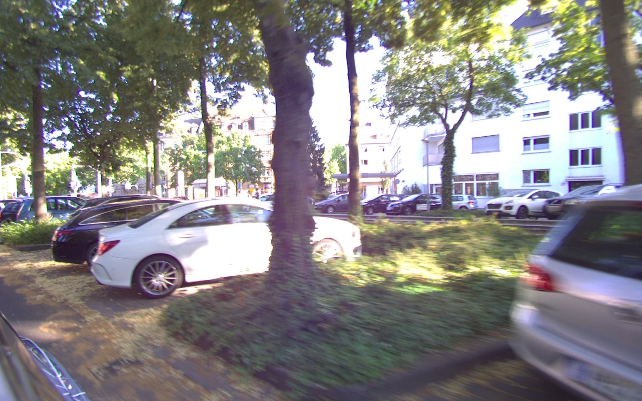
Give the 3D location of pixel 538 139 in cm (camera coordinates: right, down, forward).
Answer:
(2074, -540, 3106)

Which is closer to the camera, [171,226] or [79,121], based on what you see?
[171,226]

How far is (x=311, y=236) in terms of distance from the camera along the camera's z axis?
5.67 m

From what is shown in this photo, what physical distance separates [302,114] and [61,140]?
84.5ft

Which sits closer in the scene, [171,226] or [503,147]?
[171,226]

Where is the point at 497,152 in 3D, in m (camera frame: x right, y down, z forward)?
(16.17, -4.08, 29.69)

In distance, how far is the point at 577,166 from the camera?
2607cm

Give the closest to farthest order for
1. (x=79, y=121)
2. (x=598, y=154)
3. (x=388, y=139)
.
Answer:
1. (x=79, y=121)
2. (x=598, y=154)
3. (x=388, y=139)

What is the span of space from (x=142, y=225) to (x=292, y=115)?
3073mm

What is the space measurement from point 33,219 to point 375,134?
69.0 meters

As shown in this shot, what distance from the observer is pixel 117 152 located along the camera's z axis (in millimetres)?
22011

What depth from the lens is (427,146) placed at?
58.2ft

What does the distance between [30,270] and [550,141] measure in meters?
36.7

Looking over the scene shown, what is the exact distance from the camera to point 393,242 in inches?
269

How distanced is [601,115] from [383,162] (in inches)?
1751

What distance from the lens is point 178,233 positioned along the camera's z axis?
16.4 feet

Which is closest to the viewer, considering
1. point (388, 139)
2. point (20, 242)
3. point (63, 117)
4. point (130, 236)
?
point (130, 236)

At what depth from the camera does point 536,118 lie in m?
27.7

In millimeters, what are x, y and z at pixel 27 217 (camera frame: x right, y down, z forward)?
(-11209, 681, 12966)

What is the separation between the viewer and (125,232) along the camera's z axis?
4856 mm

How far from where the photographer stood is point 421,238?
6.66 metres

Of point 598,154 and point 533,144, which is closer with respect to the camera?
point 598,154

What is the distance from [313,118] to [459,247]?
9.61 feet
